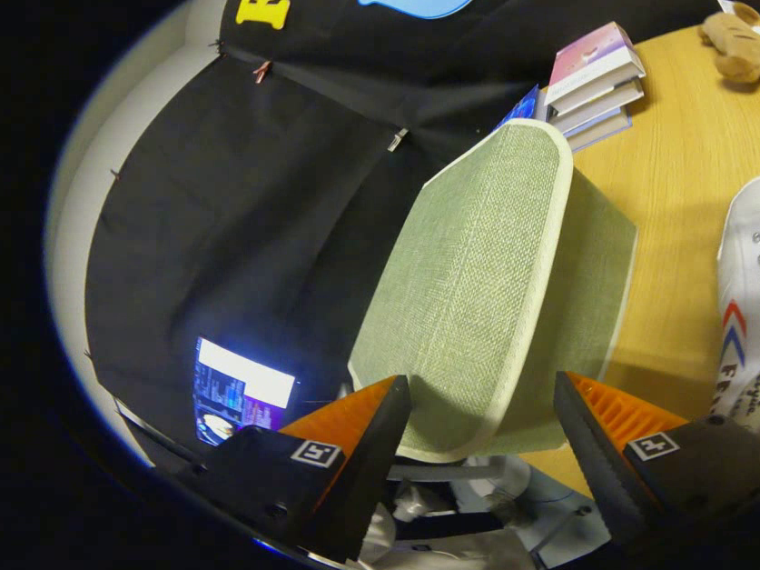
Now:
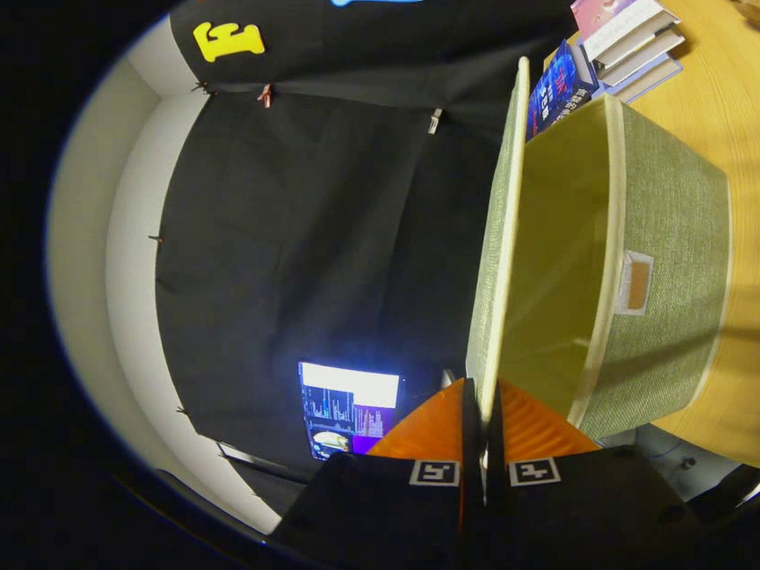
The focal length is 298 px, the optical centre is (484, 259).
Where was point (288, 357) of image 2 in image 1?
[191, 330]
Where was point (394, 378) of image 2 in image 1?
[289, 378]
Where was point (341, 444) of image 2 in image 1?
[226, 430]
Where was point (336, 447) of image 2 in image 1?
[220, 432]
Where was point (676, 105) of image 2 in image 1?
[612, 160]
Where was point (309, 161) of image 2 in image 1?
[270, 145]
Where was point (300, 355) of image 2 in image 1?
[202, 330]
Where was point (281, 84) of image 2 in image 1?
[279, 64]
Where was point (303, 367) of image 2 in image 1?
[202, 344]
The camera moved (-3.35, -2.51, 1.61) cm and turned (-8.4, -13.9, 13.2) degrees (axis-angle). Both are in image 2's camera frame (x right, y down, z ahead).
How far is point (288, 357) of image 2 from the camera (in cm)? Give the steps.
In image 1: (191, 330)
Lens distortion: too large to triangulate
Depth: about 87.1 cm
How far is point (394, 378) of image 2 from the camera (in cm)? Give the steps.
In image 1: (289, 378)
Lens distortion: too large to triangulate
Depth: about 86.1 cm
